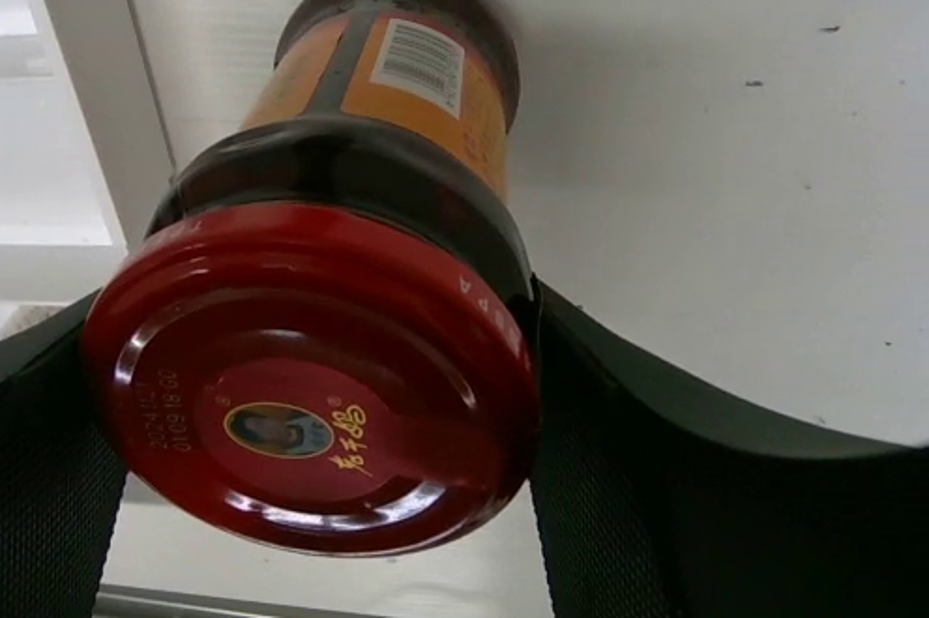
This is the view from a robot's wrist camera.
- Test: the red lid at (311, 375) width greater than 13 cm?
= no
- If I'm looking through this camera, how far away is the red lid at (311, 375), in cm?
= 9.6
